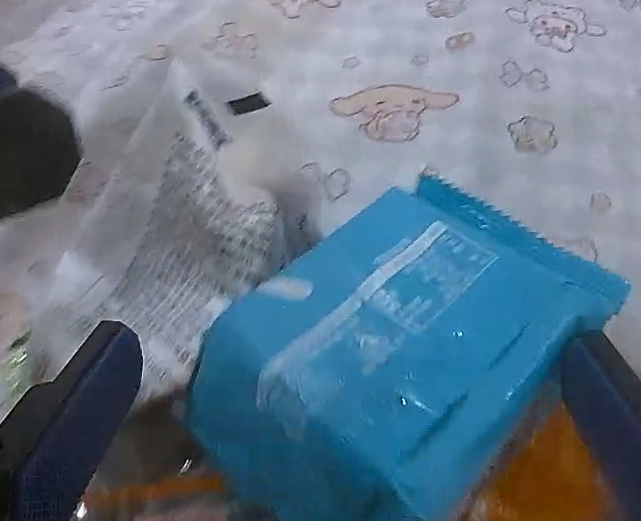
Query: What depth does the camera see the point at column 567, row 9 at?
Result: About 22.2 centimeters.
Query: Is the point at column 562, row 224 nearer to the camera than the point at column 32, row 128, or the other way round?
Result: The point at column 32, row 128.
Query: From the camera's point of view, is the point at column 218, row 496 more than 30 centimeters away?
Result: Nope.
